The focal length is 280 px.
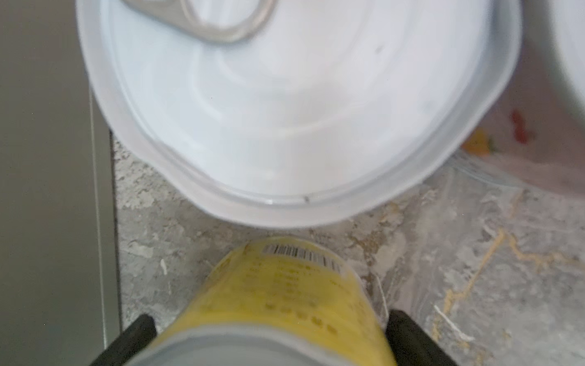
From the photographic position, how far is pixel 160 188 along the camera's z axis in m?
0.114

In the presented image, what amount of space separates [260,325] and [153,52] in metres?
0.052

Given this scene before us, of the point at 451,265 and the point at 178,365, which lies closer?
the point at 178,365

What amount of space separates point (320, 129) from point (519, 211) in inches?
3.69

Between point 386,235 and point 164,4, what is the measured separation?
98 mm

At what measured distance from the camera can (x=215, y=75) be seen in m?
0.048

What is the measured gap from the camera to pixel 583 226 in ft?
0.338

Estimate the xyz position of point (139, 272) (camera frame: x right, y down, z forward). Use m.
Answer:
(-0.068, 0.037, 0.118)

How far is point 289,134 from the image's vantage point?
1.92 inches

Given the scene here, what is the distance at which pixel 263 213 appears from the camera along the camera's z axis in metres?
0.050

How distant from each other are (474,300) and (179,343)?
0.339 ft

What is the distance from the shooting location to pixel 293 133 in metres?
0.049

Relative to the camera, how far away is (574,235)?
10.4 centimetres

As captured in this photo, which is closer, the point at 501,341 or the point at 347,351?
the point at 347,351

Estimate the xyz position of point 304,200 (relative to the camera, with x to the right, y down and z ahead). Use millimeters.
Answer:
(2, 3, 50)

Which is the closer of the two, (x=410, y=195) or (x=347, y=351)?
(x=347, y=351)

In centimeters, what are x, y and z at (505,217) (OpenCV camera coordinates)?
(7.4, 1.1, 10.5)

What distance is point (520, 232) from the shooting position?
105 millimetres

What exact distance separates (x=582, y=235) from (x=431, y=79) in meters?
0.099

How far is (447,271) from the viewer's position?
10.8cm
